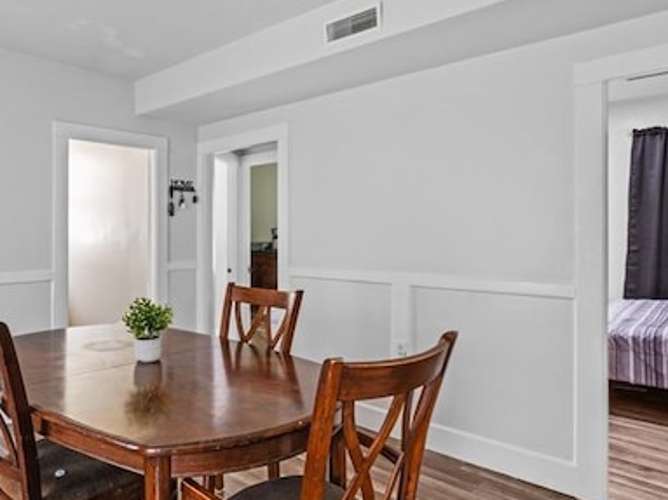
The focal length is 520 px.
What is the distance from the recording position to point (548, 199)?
2775 millimetres

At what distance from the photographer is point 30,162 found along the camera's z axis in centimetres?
325

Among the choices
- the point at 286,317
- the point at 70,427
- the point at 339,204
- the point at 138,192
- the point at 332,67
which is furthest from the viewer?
the point at 138,192

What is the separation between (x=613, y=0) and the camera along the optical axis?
2.34 m

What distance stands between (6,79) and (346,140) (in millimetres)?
2274

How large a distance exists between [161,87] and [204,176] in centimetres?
94

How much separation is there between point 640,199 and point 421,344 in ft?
12.2

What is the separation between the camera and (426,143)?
10.4 feet

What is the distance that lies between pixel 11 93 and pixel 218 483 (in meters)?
2.78

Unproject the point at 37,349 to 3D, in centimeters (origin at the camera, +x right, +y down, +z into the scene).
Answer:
(-124, 42, 201)

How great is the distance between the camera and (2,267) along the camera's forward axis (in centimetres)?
310

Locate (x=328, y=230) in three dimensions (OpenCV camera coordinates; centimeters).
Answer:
(-6, -13, 359)

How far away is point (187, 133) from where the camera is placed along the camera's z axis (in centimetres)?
434

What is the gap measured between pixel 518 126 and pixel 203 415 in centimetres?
224

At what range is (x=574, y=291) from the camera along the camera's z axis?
2696 millimetres

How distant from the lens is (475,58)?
2966 mm

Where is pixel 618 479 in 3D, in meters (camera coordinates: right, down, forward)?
(1.41, 1.17, 2.90)

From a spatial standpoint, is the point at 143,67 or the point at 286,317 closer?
the point at 286,317

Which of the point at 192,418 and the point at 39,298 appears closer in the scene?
the point at 192,418

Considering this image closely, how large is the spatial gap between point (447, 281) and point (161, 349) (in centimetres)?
170

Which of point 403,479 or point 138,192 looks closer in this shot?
point 403,479

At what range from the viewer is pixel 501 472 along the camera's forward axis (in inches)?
114

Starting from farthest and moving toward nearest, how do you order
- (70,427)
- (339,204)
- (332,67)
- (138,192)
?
(138,192), (339,204), (332,67), (70,427)
